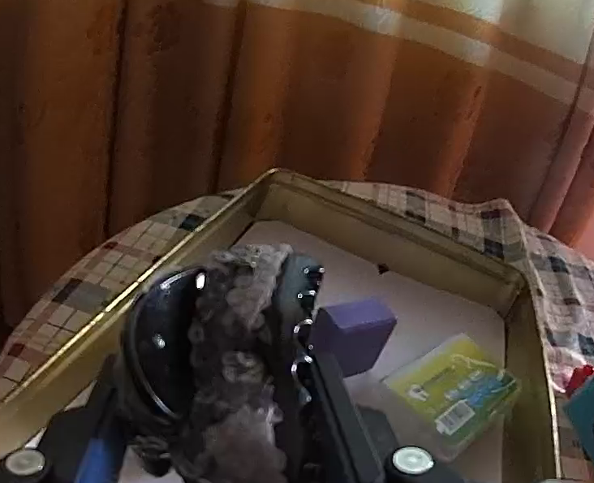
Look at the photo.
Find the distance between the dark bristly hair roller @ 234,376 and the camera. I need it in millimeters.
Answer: around 101 mm
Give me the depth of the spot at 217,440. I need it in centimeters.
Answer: around 9.1 cm
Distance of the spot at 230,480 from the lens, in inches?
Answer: around 3.5 in
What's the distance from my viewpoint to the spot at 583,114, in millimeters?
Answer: around 631 mm
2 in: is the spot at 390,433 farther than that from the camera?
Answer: yes
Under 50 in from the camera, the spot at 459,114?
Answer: yes
